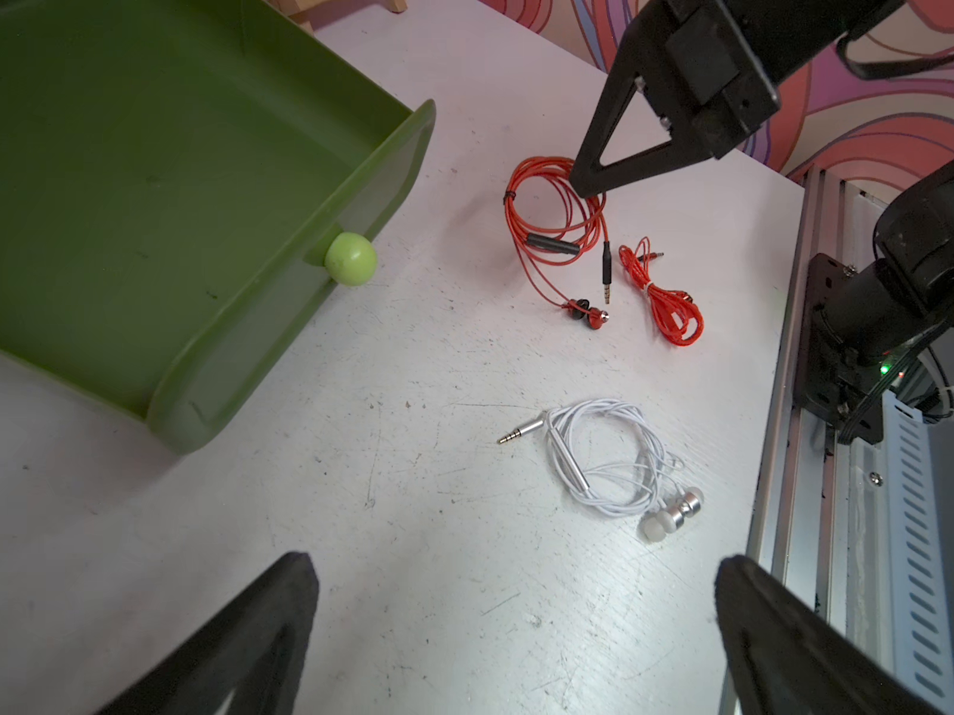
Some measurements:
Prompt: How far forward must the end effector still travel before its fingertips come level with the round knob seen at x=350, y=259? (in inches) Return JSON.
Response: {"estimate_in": 4.6}

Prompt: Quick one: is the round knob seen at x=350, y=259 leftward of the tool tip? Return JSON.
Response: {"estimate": true}

